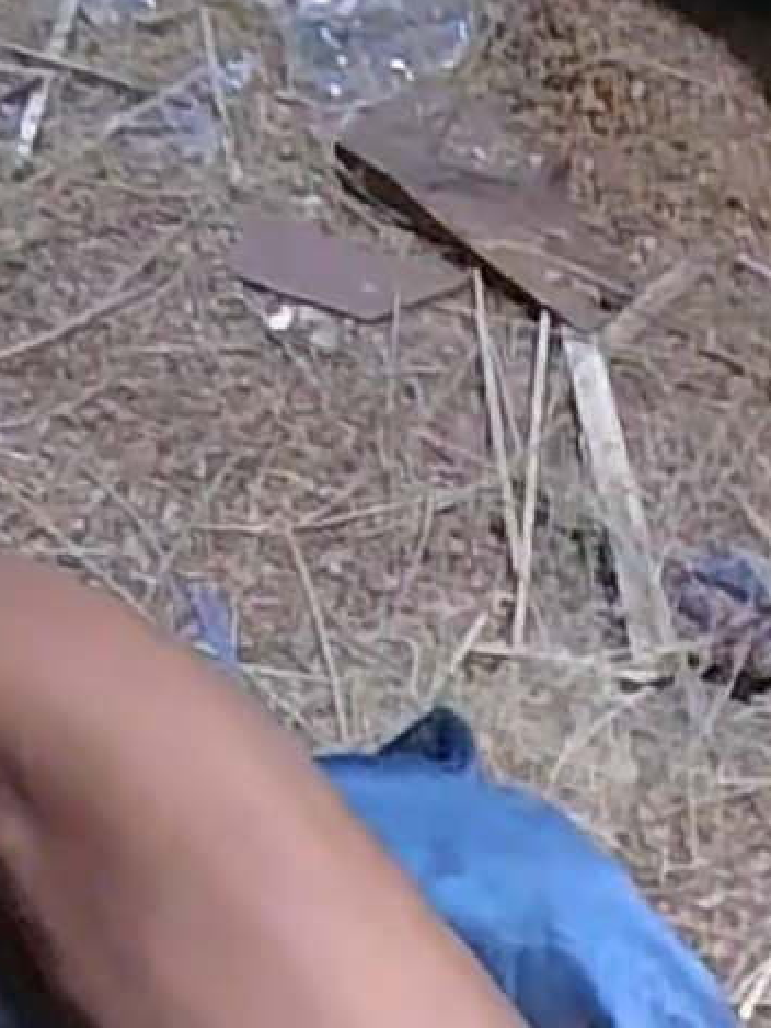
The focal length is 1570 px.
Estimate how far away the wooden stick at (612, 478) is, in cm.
97.6
